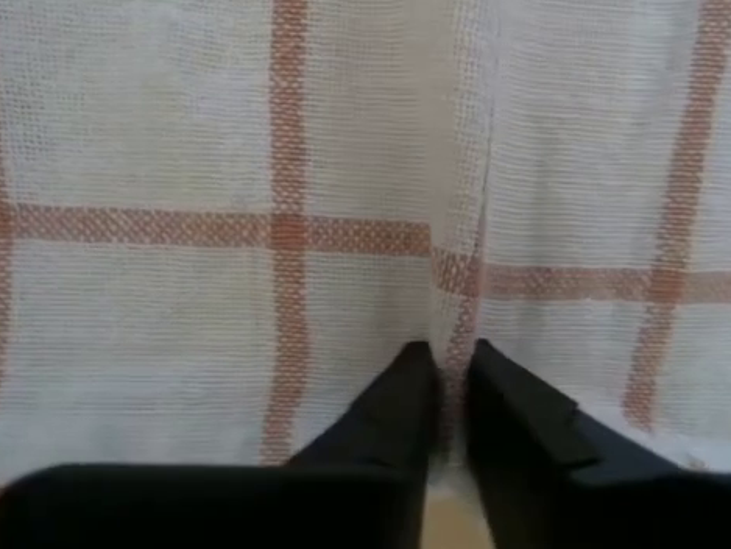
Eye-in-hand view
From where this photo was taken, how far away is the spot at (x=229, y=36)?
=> Approximately 10.1 cm.
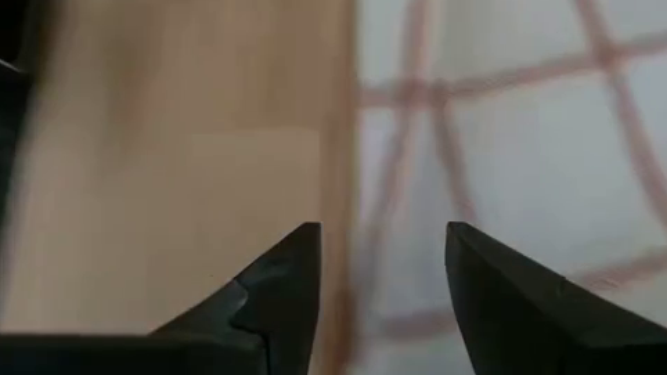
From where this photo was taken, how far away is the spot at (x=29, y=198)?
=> Approximately 14.0 cm.
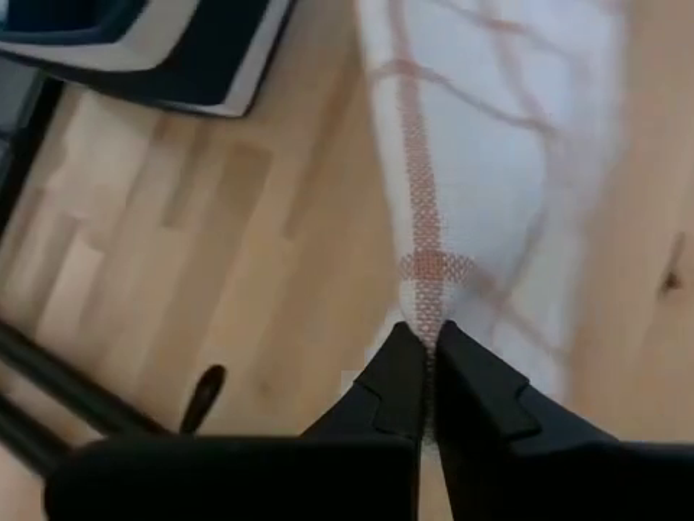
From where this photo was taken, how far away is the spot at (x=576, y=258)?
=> Approximately 25.4 cm.
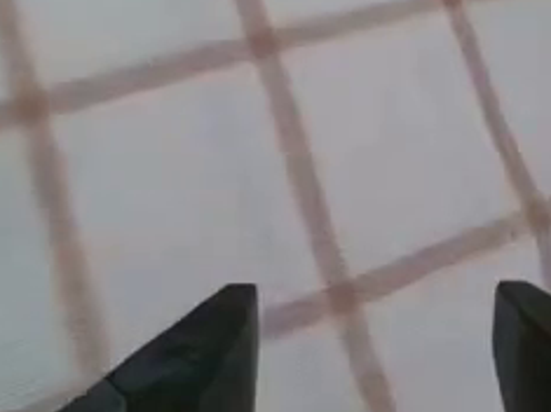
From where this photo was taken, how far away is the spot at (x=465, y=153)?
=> Approximately 19.2 cm.
